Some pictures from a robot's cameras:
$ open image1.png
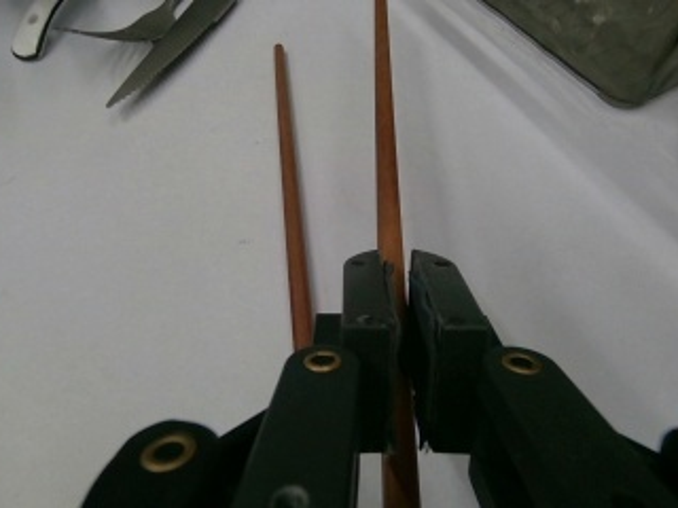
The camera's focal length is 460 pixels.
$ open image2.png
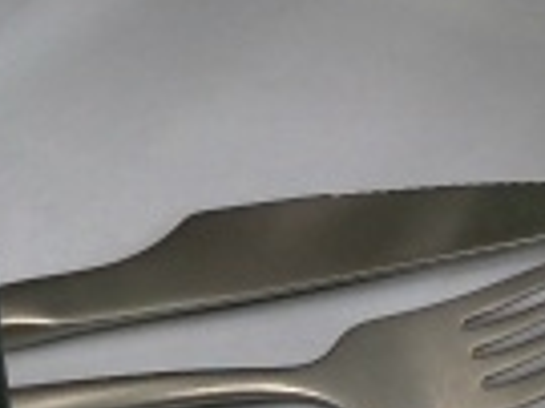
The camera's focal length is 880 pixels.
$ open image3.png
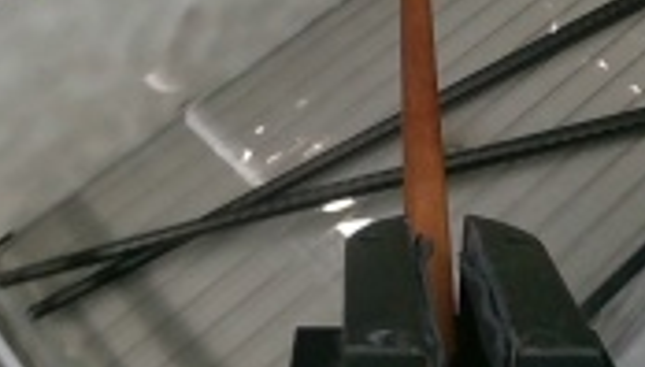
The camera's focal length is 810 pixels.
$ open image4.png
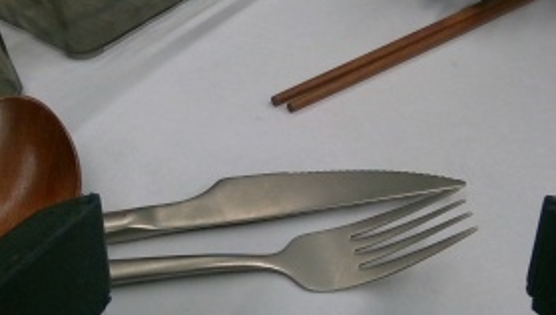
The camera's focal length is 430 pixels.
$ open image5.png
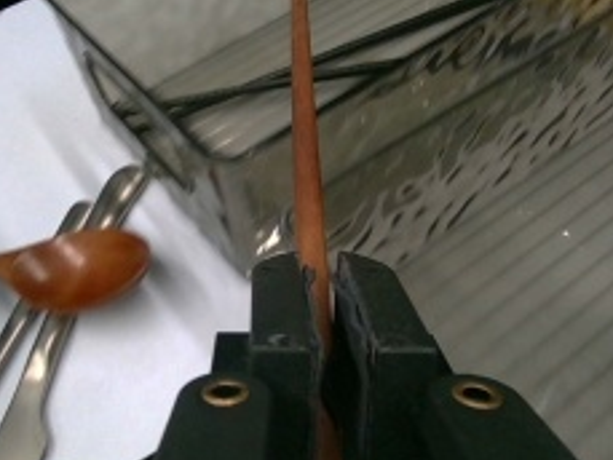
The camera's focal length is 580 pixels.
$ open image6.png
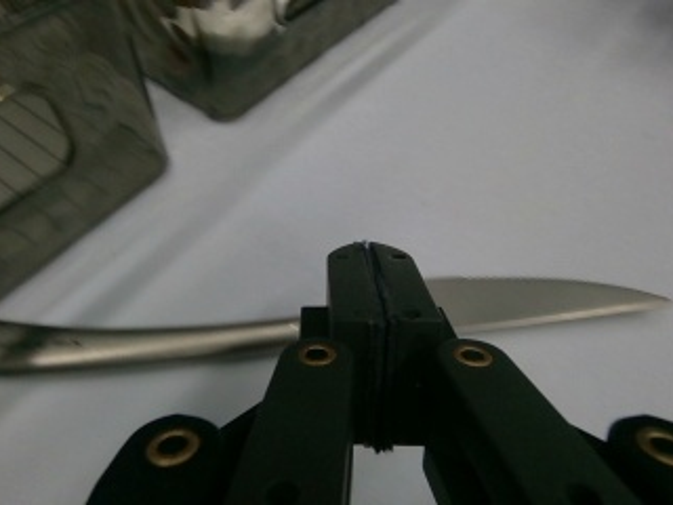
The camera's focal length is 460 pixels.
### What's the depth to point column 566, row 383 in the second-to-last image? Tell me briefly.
Approximately 211 mm.

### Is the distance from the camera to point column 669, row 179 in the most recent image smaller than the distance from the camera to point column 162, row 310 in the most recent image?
No.

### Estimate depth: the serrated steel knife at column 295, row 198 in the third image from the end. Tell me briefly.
Looks like 162 mm.

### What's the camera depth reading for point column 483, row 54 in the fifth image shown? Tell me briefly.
Looks like 236 mm.

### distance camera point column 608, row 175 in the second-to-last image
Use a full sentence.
Point column 608, row 175 in the second-to-last image sits about 269 mm away.

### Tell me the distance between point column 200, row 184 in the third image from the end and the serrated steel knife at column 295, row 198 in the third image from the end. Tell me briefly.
Around 38 mm.

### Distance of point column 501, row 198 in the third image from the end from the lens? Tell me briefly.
Roughly 179 mm.

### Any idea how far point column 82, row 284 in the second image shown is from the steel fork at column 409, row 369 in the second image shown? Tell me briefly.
~57 mm

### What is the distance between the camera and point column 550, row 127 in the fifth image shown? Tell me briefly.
I'd say 252 mm.

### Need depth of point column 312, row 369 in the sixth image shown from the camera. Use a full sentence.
Point column 312, row 369 in the sixth image shown sits about 65 mm away.

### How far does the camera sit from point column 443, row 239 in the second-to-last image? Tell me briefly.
253 mm, roughly.

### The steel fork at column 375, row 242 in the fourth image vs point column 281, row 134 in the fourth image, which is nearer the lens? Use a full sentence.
The steel fork at column 375, row 242 in the fourth image is in front.

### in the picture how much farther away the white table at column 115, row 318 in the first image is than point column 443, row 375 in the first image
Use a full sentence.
The white table at column 115, row 318 in the first image sits 84 mm further back.

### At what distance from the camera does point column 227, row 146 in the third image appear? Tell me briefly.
The depth is 258 mm.

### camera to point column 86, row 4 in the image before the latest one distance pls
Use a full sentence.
The camera is 278 mm from point column 86, row 4 in the image before the latest one.

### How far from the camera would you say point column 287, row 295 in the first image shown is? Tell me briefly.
That's 154 mm.

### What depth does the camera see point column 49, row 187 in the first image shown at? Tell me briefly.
It's 194 mm away.

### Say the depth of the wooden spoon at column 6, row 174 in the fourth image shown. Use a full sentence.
The wooden spoon at column 6, row 174 in the fourth image shown sits about 141 mm away.

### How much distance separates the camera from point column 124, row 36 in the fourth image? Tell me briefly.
About 229 mm from the camera.

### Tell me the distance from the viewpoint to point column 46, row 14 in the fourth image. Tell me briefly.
It's roughly 202 mm from the lens.

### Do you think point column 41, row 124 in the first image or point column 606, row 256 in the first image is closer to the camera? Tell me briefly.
Point column 606, row 256 in the first image, it seems.

